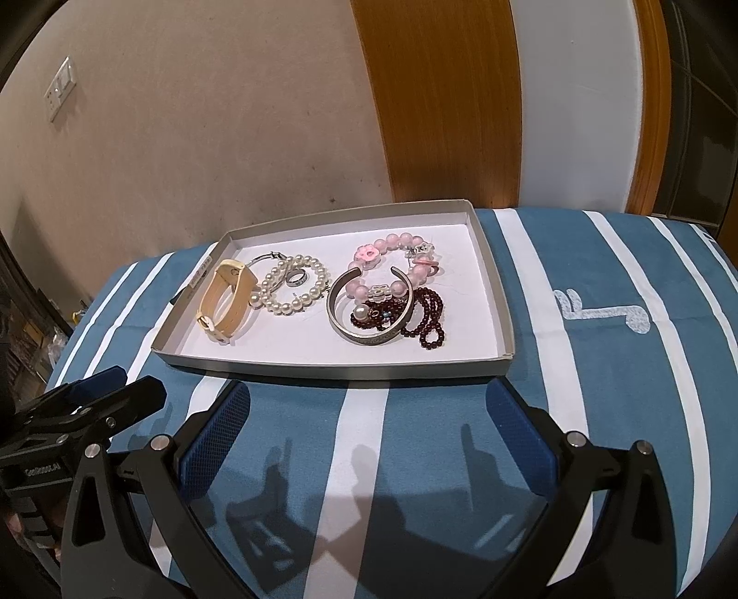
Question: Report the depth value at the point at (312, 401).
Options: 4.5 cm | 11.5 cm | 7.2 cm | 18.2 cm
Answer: 18.2 cm

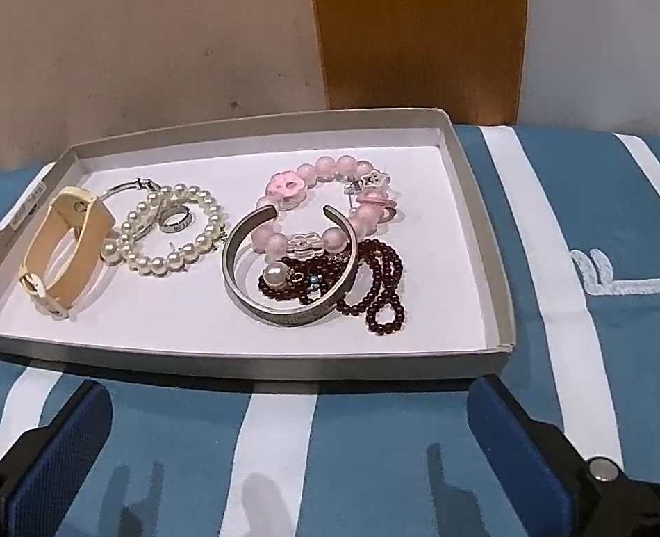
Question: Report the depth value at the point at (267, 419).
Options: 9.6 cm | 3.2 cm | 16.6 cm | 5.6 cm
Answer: 16.6 cm

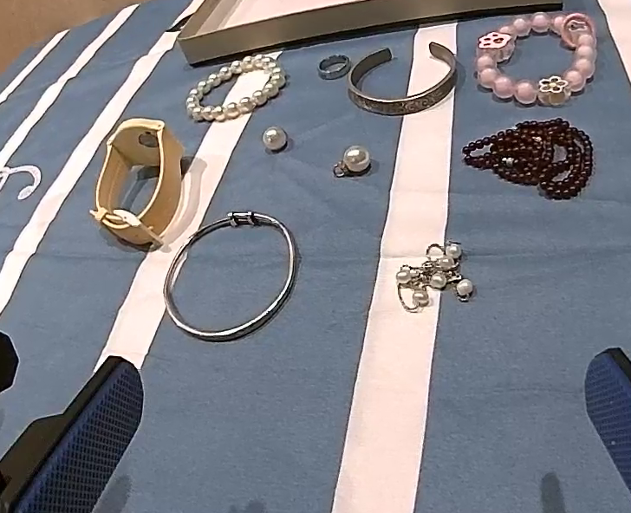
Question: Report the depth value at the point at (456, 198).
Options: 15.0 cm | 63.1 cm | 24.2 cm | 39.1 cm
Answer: 24.2 cm

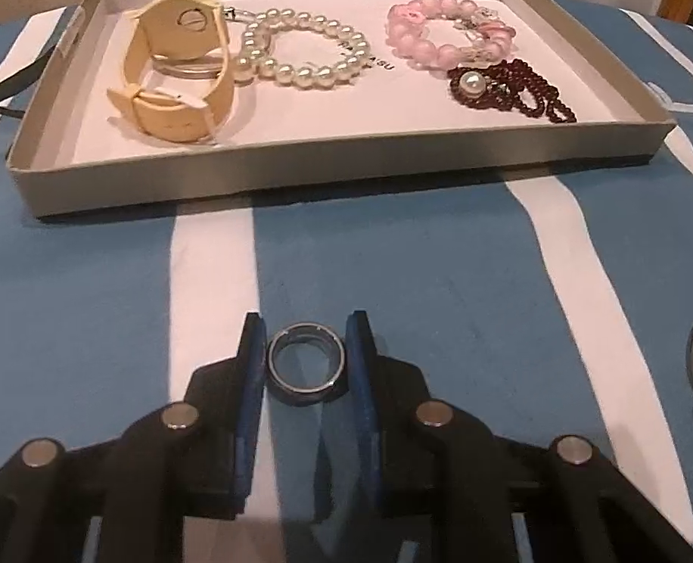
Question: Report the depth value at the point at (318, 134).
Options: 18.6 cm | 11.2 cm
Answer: 18.6 cm

